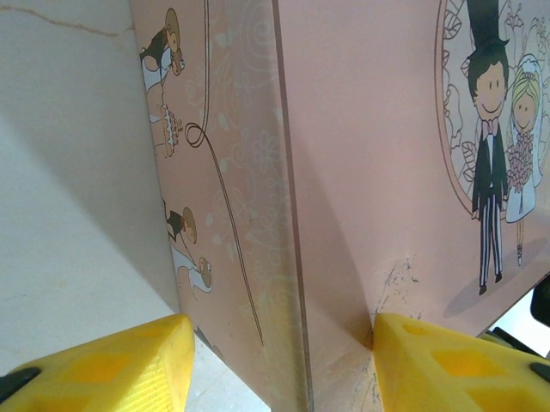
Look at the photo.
> How far does the spot at pixel (303, 252) lie from the point of view of this shot?
Approximately 7.6 cm.
> In this image, is the spot at pixel (58, 78) over 30 cm away from the camera?
Nope.
> Which one is farther, camera-wise: the spot at pixel (532, 397) or the spot at pixel (98, 17)?
The spot at pixel (98, 17).
> Depth to the spot at pixel (180, 18), please.
Approximately 9.2 cm.
> How far does the spot at pixel (236, 343) lie from the point of view of this shot?
Approximately 10.8 cm.
